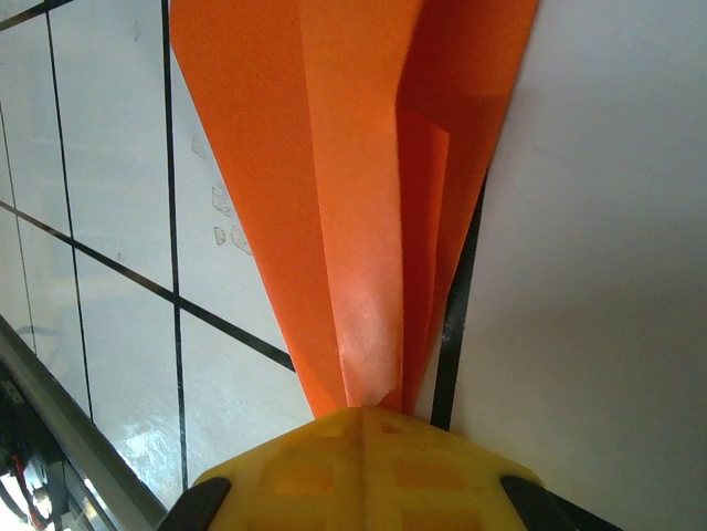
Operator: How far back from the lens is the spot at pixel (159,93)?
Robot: 5.1 in from the camera.
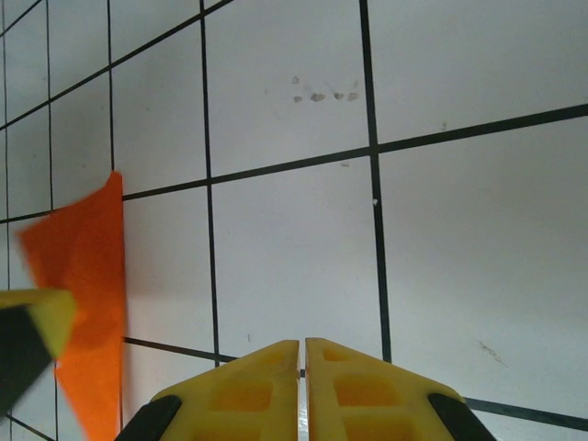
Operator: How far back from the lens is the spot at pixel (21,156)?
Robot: 14.0 in from the camera.
